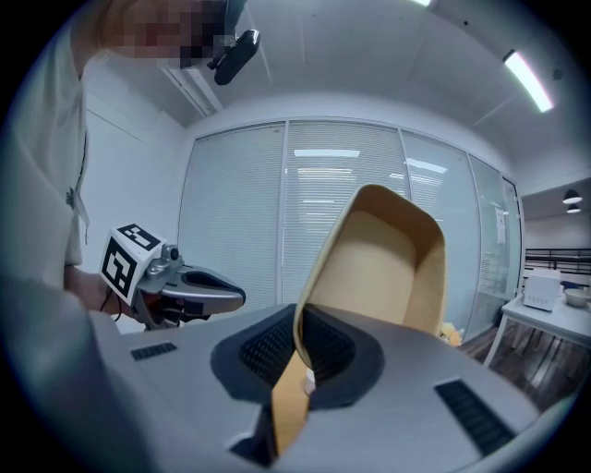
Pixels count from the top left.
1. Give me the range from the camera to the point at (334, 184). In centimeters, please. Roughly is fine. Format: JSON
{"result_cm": 101}
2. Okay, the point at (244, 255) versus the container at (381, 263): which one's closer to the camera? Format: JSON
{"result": "container at (381, 263)"}
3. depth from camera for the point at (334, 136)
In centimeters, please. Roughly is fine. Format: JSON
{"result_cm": 103}
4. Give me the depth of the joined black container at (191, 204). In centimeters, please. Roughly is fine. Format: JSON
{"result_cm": null}
